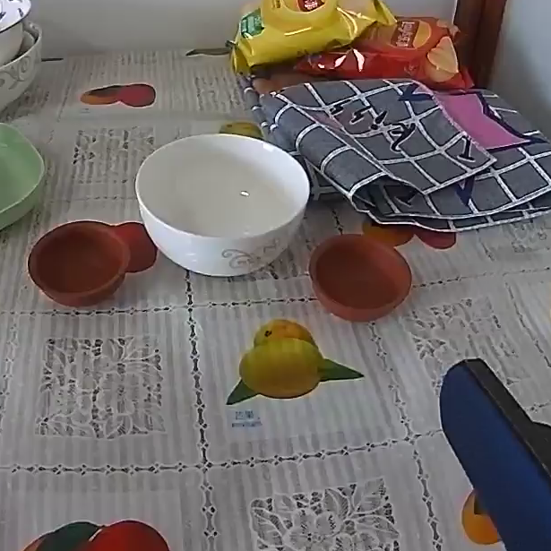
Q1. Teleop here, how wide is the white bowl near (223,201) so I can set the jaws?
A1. I'd say 11.8 cm.

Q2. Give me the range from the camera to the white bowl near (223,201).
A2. That's 43.5 cm.

